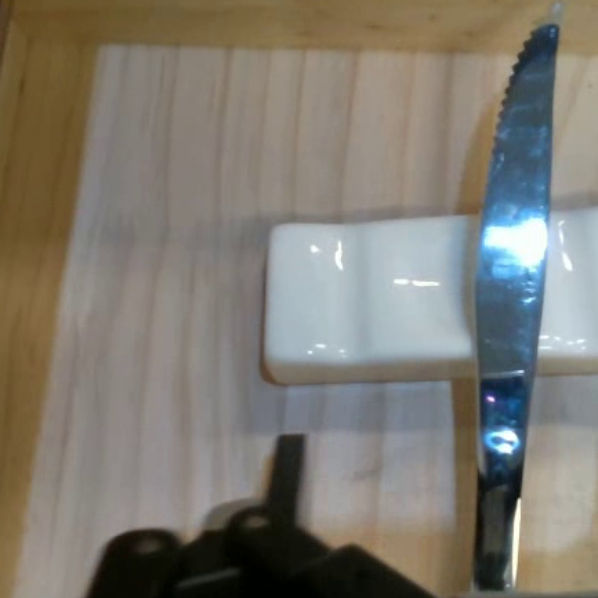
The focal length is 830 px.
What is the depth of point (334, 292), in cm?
22.3
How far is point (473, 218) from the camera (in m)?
0.226
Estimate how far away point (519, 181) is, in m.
0.225
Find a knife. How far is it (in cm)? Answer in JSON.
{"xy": [510, 276], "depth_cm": 21.6}
